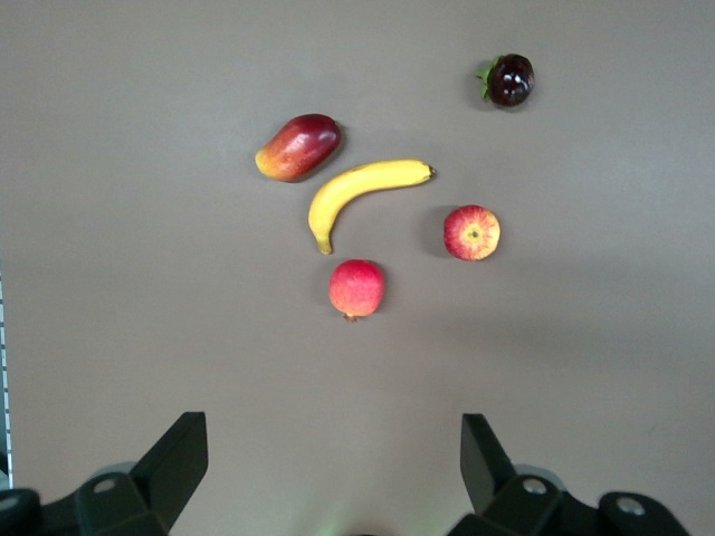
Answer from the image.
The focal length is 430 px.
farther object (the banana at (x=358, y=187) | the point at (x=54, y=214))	the point at (x=54, y=214)
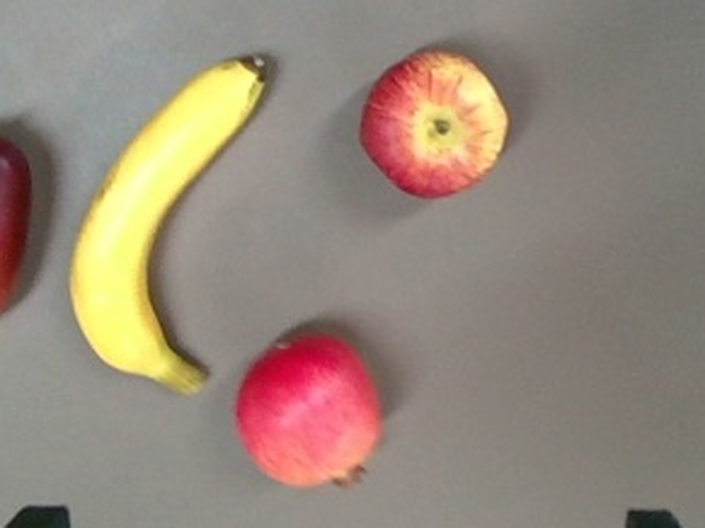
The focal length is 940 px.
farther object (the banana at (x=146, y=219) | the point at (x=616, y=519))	the point at (x=616, y=519)
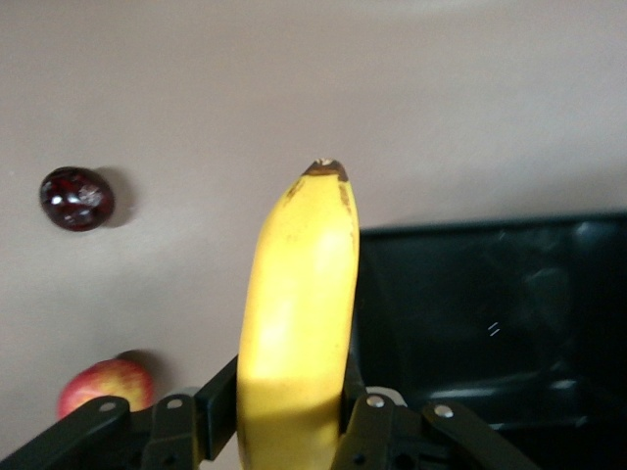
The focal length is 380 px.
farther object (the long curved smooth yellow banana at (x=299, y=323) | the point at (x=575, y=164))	the point at (x=575, y=164)
